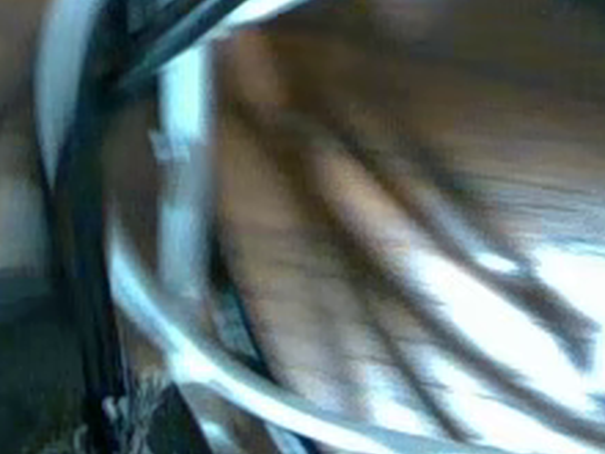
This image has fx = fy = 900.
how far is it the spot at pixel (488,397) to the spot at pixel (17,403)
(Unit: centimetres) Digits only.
6
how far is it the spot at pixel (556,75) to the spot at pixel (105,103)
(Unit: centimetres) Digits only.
6
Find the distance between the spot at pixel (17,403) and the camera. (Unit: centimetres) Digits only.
12
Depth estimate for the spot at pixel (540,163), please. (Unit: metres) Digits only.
0.10
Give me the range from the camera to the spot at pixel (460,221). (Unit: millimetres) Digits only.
111
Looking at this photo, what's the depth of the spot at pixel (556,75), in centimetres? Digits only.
10
